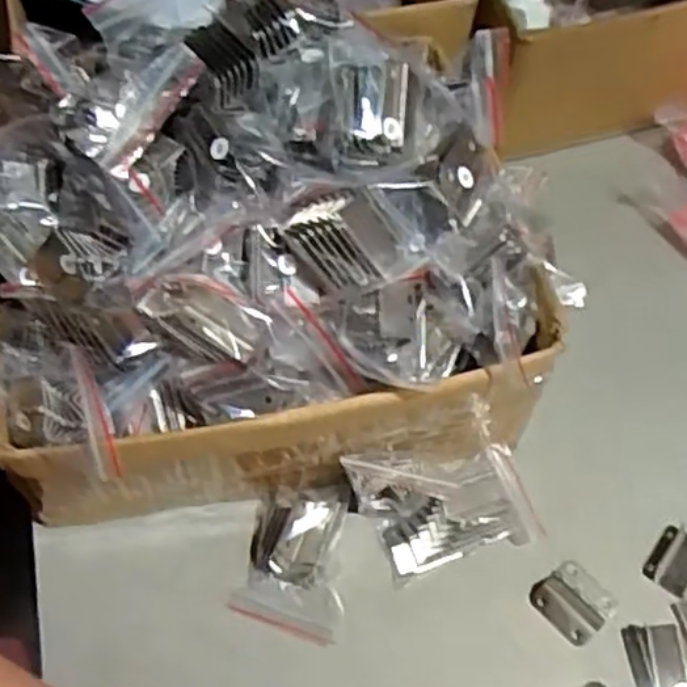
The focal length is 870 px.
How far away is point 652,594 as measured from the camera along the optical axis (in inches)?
20.48

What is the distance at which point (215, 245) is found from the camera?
43.9 cm

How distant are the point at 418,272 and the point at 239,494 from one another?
0.621ft

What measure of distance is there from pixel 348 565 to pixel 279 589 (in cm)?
4.3

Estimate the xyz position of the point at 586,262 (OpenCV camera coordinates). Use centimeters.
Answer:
(17.0, -5.5, 62.0)

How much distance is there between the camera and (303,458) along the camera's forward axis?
1.639 ft

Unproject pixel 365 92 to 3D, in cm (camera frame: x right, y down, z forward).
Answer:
(1.0, -11.7, 42.4)

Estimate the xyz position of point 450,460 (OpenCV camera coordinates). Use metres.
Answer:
(0.068, 0.076, 0.554)

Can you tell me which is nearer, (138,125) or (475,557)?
(138,125)

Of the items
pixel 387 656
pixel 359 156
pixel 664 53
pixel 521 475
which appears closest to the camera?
pixel 359 156

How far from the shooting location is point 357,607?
50.9cm

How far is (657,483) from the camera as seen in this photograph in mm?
562

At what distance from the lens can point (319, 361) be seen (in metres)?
0.451

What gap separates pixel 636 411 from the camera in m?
0.588

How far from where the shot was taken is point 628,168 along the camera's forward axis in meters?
0.685

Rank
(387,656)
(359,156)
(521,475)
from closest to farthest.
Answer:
(359,156) < (387,656) < (521,475)

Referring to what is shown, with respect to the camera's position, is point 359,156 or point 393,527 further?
point 393,527

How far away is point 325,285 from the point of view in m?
0.437

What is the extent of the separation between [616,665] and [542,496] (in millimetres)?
109

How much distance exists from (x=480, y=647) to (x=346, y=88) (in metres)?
0.316

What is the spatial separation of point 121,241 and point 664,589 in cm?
37.3

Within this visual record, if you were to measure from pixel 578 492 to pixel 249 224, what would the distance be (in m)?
0.278

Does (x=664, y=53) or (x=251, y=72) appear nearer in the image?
(x=251, y=72)
